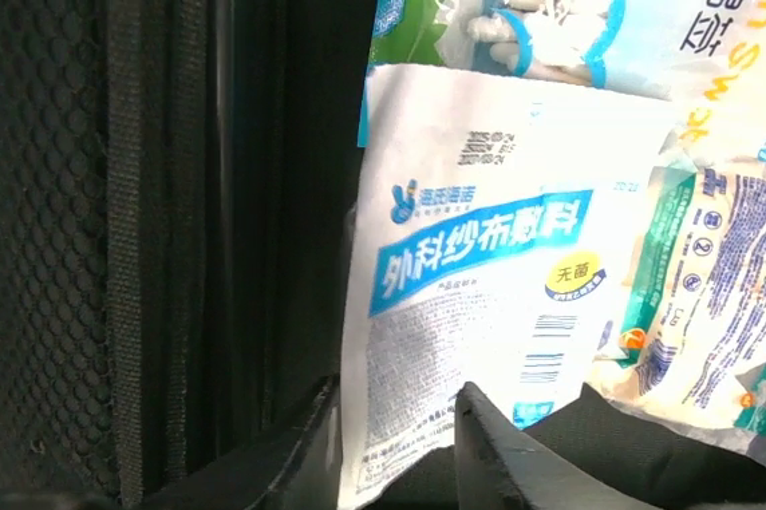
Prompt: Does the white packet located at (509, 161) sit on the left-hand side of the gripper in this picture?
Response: nope

